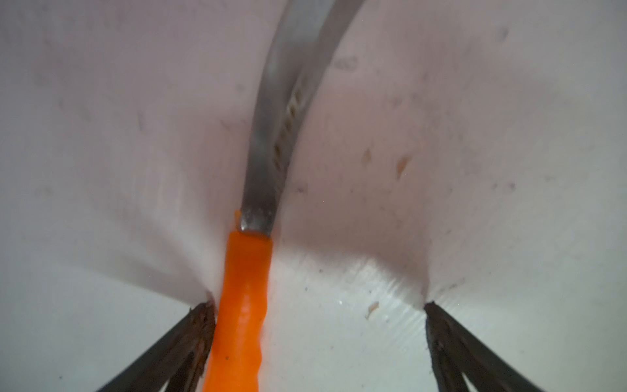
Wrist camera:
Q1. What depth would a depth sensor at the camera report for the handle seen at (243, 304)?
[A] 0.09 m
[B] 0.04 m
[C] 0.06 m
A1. A

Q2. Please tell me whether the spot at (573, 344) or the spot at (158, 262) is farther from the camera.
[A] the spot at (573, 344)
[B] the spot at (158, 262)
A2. A

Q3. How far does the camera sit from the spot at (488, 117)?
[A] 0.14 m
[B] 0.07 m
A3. B

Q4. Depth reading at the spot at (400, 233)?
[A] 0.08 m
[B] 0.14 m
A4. A

